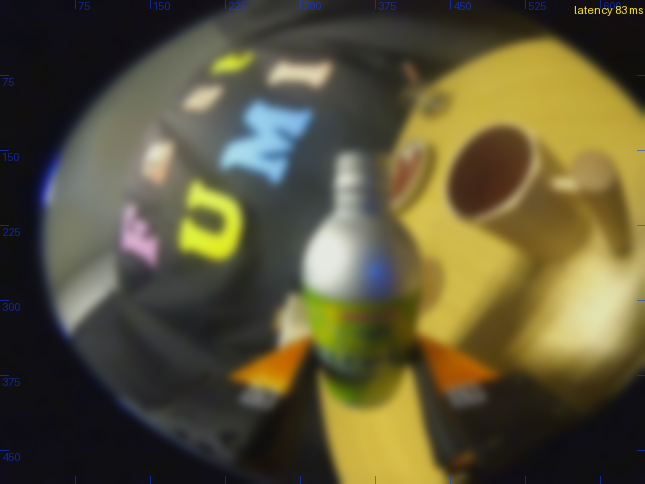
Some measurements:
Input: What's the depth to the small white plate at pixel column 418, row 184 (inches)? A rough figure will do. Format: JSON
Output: {"estimate_in": 16}
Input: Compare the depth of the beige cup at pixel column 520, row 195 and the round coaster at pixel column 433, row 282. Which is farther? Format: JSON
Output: {"estimate": "round coaster"}
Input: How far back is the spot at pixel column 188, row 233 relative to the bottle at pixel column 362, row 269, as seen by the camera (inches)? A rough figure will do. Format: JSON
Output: {"estimate_in": 28}
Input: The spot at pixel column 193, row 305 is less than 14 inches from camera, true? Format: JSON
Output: {"estimate": false}
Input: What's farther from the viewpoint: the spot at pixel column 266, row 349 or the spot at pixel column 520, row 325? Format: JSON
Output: {"estimate": "spot at pixel column 266, row 349"}
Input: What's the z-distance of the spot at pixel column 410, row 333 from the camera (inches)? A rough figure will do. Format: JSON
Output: {"estimate_in": 4}
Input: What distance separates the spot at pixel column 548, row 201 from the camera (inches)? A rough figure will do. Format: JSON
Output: {"estimate_in": 3}
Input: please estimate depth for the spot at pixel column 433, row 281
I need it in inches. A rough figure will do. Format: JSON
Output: {"estimate_in": 11}
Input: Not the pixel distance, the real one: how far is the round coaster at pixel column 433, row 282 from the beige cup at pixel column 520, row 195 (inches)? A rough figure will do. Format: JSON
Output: {"estimate_in": 9}
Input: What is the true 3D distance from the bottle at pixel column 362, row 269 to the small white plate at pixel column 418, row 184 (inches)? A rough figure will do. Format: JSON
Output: {"estimate_in": 15}
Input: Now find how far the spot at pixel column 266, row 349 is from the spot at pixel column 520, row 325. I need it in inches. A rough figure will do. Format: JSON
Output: {"estimate_in": 39}
